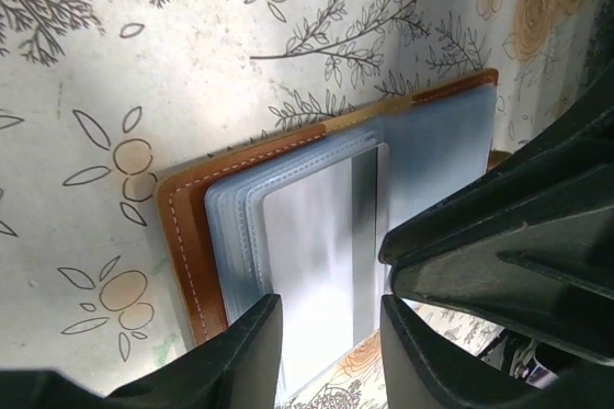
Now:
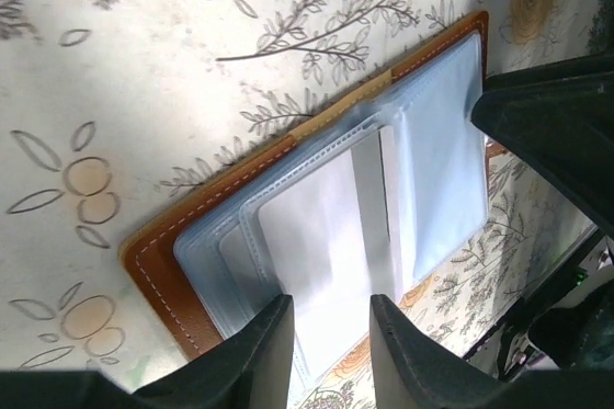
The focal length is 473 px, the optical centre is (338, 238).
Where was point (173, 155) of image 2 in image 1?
[208, 142]
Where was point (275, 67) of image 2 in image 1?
[301, 68]
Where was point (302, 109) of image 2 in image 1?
[322, 108]
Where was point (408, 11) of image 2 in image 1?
[420, 24]
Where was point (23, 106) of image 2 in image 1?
[84, 89]
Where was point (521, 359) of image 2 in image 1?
[524, 372]
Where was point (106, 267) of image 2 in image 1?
[143, 243]
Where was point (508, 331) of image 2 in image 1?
[511, 344]
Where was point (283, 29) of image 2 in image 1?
[309, 33]
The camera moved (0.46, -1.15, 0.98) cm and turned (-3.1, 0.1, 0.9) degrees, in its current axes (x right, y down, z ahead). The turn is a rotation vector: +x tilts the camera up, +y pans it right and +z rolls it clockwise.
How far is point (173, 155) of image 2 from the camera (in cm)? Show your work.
Match in image 1: (208, 142)
Lens distortion: small
Corrected for the turn = (208, 142) rotated by (3.1, -0.1, -0.9) degrees = (204, 117)
Parallax in y = 117 - 155 = -38 px
Pixels from centre = 117 - 238 = -121 px
Depth = (focal length * move down - pixels from centre * move ahead) / parallax = (473 * (-1.15) - (-121) * 0.98) / (-38) = (-543.95 - (-118.58)) / (-38) = -425.37 / (-38) = 11.2 cm
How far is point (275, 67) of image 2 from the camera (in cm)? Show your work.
Match in image 1: (301, 68)
Lens distortion: small
Corrected for the turn = (301, 68) rotated by (3.1, -0.1, -0.9) degrees = (296, 39)
Parallax in y = 39 - 67 = -28 px
Pixels from centre = 39 - 238 = -199 px
Depth = (focal length * move down - pixels from centre * move ahead) / parallax = (473 * (-1.15) - (-199) * 0.98) / (-28) = (-543.95 - (-195.02)) / (-28) = -348.93 / (-28) = 12.5 cm
